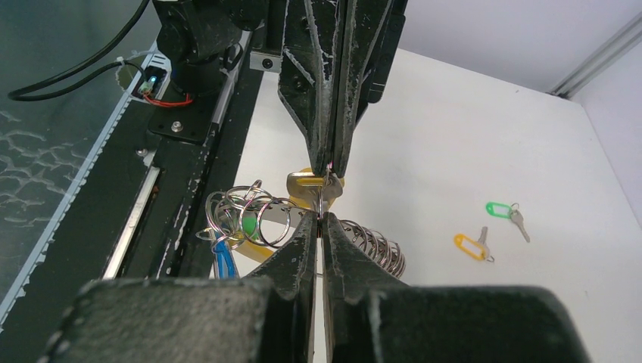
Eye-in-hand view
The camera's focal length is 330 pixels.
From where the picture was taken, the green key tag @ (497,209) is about 507 mm away.
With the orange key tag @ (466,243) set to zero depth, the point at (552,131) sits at 193 mm.
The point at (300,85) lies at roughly 171 mm from the camera.
